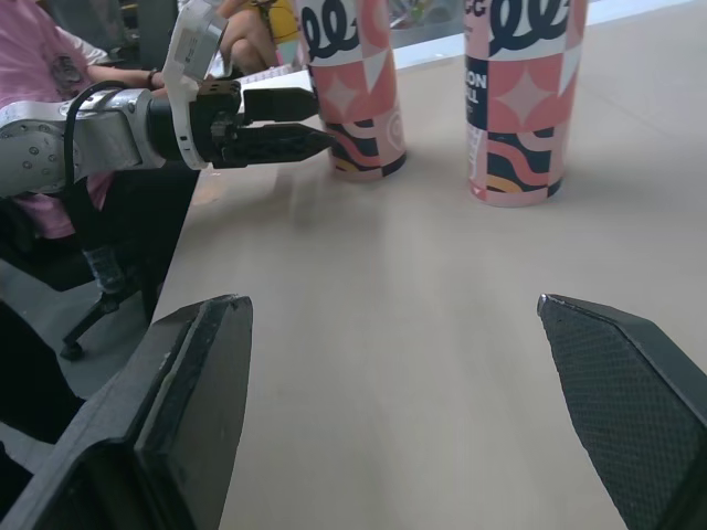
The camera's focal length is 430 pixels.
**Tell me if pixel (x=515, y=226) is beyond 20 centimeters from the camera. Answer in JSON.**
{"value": true}

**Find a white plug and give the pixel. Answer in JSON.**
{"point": null}

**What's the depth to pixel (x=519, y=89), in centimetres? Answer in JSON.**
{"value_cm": 23.6}

